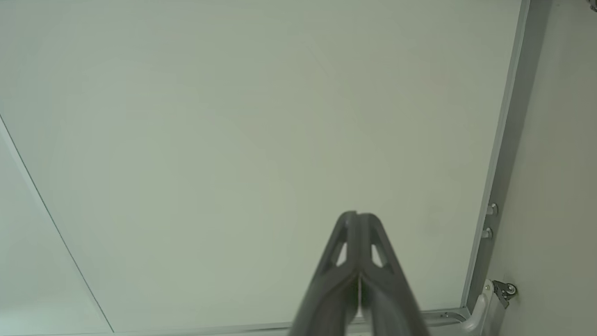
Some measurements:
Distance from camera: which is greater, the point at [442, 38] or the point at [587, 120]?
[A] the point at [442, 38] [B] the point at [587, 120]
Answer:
[A]
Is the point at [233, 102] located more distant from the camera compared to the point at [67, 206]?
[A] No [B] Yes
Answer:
[A]
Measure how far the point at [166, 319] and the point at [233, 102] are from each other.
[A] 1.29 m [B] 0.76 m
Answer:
[B]
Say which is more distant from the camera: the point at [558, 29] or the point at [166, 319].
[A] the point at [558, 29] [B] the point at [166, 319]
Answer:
[B]
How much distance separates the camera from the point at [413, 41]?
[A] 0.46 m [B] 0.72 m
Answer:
[B]
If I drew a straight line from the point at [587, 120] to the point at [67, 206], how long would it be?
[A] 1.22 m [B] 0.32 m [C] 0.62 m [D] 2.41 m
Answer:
[A]
